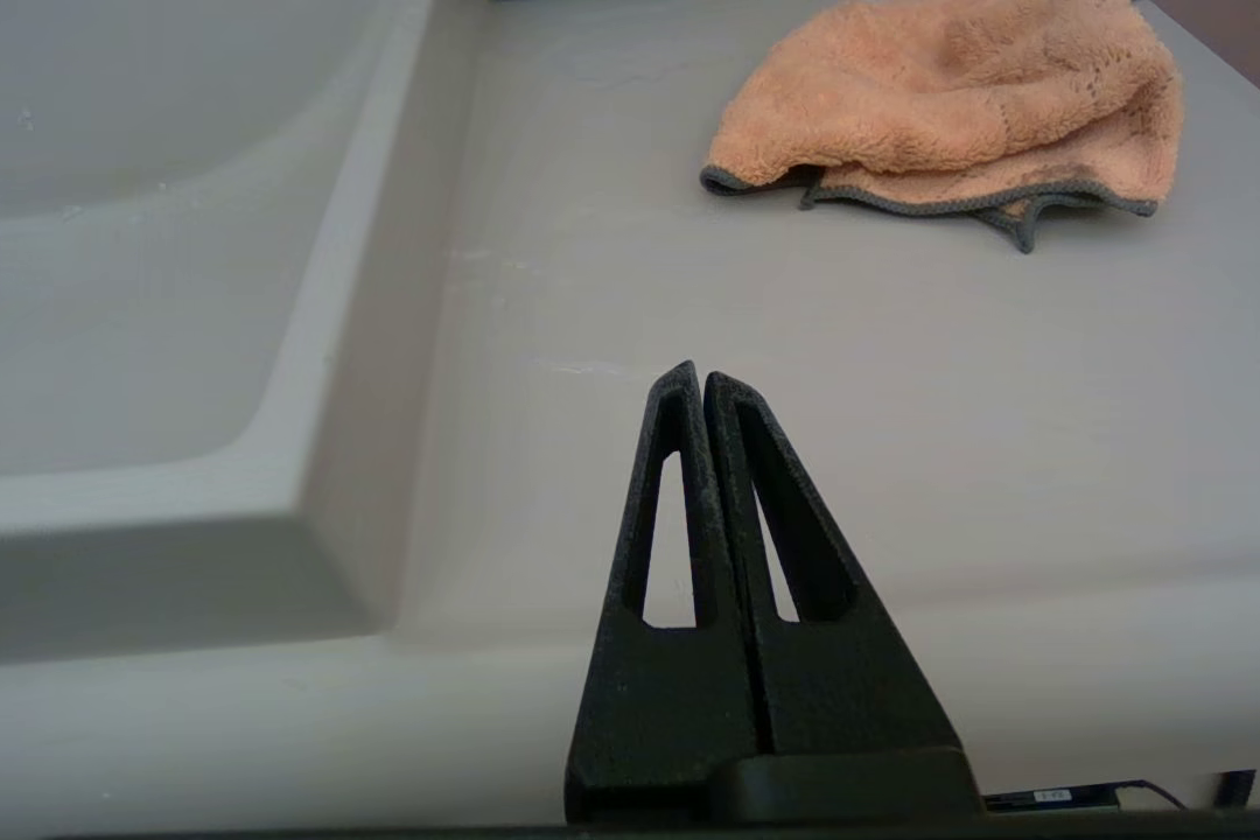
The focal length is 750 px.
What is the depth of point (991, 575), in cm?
20.3
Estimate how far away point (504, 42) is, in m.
0.39
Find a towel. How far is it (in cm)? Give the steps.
Location: (991, 109)
Endpoints: (720, 126), (1181, 126)
Size in the image = 1181 - 720 = 461 px
Real size ≈ 16.7 cm
Distance = focal length · real size / size in the image = 750 · 16.7 / 461 = 27.2 cm
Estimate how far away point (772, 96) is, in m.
0.30
